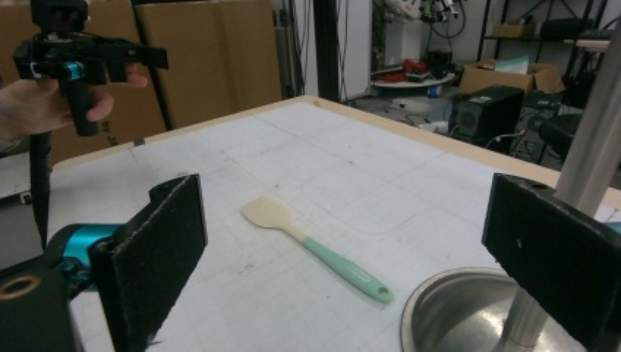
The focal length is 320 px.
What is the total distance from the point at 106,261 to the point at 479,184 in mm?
423

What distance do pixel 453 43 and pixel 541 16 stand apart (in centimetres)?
72.9

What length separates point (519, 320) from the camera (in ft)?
0.653

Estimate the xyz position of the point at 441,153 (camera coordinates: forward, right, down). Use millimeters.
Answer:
(480, 199, -34)

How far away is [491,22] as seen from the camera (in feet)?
9.697

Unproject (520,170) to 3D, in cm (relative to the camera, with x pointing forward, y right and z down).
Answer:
(41.8, 27.8, -0.6)

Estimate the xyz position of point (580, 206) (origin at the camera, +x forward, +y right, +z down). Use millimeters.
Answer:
(153, 131, 15)

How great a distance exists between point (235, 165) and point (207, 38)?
5.172 ft

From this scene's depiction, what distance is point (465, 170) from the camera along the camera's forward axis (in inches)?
16.88

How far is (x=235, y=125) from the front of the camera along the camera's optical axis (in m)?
0.661

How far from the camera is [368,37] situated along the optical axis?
8.740 feet

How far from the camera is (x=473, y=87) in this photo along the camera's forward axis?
2.493m

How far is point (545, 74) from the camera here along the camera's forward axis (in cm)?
222.9

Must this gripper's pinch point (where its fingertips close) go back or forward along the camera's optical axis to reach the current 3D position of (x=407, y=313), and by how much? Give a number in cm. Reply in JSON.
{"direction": "forward", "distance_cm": 13.2}

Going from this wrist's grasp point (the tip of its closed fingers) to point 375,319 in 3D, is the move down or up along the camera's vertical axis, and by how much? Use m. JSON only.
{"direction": "down", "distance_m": 0.103}

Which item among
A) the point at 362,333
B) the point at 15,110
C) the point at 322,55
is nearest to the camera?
the point at 362,333

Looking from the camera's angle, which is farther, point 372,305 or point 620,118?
point 372,305

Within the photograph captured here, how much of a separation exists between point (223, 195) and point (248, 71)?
1.759 metres

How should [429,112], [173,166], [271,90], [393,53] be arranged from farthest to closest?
1. [393,53]
2. [429,112]
3. [271,90]
4. [173,166]

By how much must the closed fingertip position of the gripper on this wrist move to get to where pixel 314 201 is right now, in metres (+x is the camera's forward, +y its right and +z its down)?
(0.279, -0.004, 0.025)

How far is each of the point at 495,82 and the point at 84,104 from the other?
103.98 inches

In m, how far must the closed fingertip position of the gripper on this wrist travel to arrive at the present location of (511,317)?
0.175

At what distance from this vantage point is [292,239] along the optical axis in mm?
332

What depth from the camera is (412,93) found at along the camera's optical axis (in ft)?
9.925

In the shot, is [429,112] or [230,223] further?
[429,112]

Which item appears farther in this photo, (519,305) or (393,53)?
(393,53)

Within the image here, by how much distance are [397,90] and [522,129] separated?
5.345 ft
